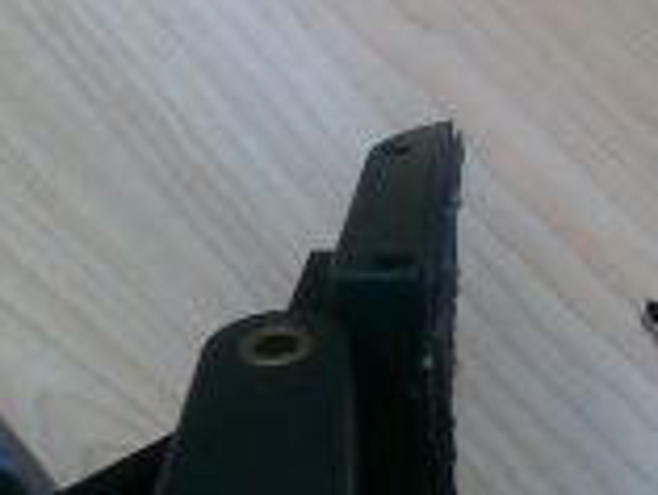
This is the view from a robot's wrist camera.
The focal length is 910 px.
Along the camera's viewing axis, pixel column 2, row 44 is 9.0 inches out.
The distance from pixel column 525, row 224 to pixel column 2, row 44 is 5.3 inches.
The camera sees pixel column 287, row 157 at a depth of 8.9 inches.
